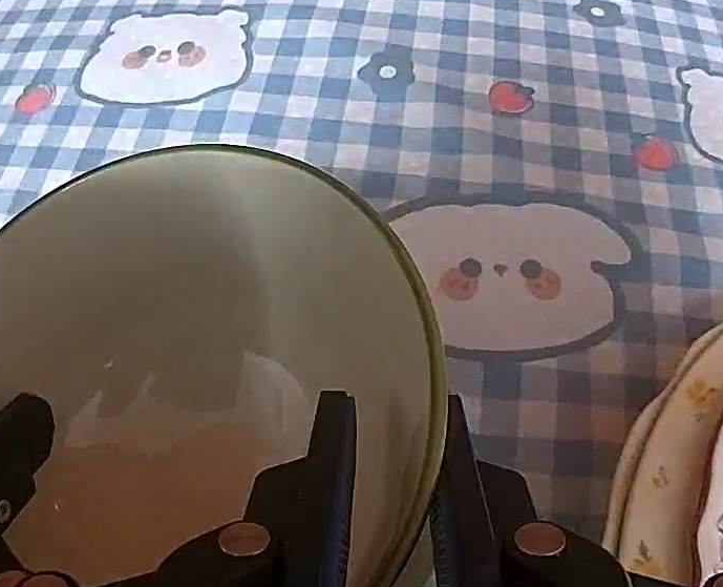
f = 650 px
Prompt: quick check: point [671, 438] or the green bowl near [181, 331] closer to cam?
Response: the green bowl near [181, 331]

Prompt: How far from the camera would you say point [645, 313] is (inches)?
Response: 10.1 inches

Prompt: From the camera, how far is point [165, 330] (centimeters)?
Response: 15.8 centimeters

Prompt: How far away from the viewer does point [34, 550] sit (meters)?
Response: 0.136 meters

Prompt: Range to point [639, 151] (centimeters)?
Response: 29.5 centimeters

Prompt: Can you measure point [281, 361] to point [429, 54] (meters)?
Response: 0.233 meters

